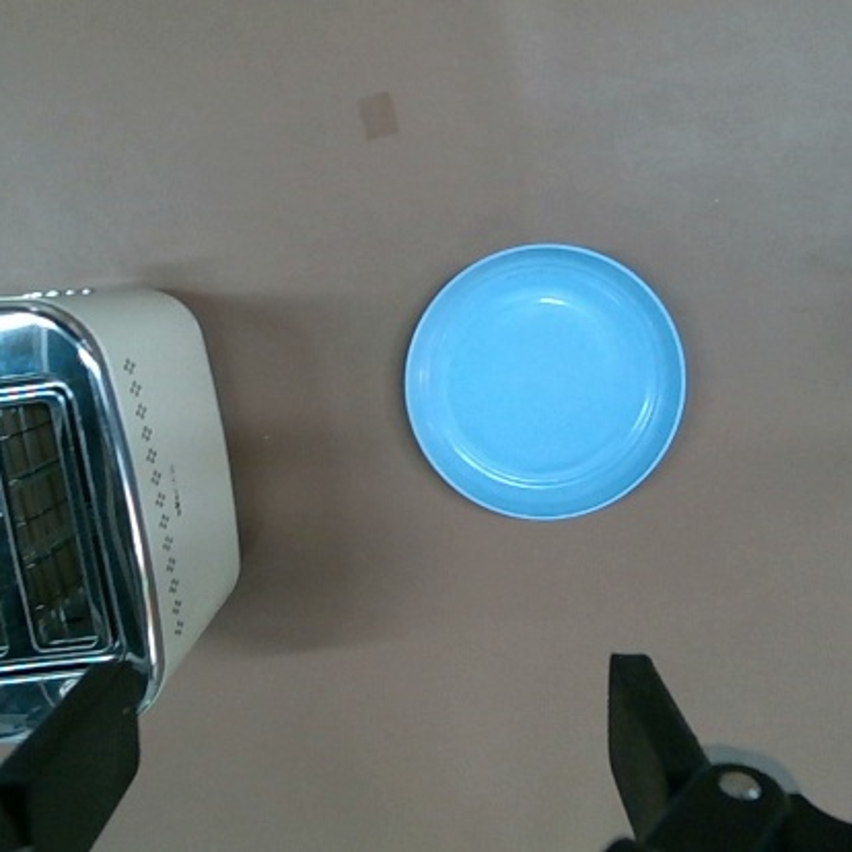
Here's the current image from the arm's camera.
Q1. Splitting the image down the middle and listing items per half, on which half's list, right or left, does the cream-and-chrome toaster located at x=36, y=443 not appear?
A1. right

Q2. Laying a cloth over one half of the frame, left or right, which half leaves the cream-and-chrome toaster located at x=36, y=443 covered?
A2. left

